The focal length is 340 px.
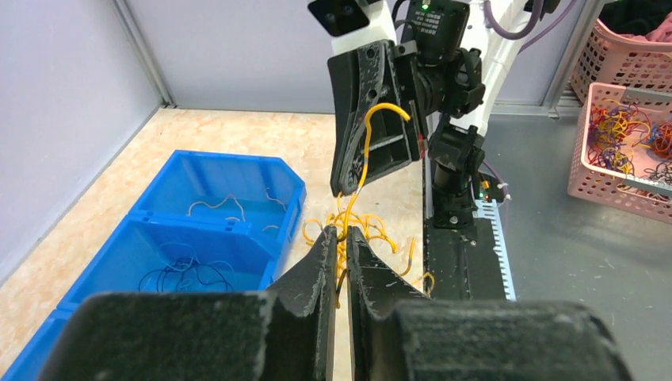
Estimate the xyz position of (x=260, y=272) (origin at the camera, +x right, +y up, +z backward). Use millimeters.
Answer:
(-131, -132, -553)

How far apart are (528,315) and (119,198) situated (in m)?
0.83

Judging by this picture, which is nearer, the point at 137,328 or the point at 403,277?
the point at 137,328

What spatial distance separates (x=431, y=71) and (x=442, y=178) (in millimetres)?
295

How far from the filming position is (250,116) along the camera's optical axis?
88.2 cm

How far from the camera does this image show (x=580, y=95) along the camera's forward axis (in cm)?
82.5

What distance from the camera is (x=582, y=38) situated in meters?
0.70

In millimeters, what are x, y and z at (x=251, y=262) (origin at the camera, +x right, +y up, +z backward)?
(-141, -112, -536)

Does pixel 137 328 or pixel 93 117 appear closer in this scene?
pixel 137 328

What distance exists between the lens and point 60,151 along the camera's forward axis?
2.295ft

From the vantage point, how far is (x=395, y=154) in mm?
286

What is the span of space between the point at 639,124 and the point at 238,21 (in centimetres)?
89.5

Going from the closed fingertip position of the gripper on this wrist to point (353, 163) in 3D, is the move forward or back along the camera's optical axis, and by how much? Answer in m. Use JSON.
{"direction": "forward", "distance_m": 0.101}

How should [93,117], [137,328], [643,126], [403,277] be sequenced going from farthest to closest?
1. [93,117]
2. [643,126]
3. [403,277]
4. [137,328]

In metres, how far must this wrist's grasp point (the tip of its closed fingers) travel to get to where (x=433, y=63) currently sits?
0.24

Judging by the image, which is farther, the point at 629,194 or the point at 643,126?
the point at 643,126

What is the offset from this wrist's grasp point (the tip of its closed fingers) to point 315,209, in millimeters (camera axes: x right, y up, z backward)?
(-49, -18, -503)

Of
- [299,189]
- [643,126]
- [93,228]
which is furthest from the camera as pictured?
[643,126]

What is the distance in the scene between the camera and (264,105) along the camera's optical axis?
3.161ft

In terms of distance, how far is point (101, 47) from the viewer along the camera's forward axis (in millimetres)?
778

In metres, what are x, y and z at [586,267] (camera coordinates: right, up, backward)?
(0.386, -0.122, -0.533)

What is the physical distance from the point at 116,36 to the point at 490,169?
2.990 ft

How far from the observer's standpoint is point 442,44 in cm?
31.7

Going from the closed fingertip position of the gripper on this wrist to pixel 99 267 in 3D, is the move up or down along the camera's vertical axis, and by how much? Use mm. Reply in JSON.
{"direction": "down", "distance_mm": 86}

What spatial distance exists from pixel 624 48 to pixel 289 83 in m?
0.74

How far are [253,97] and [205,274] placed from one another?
558mm

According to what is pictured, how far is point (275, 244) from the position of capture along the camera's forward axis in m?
0.53
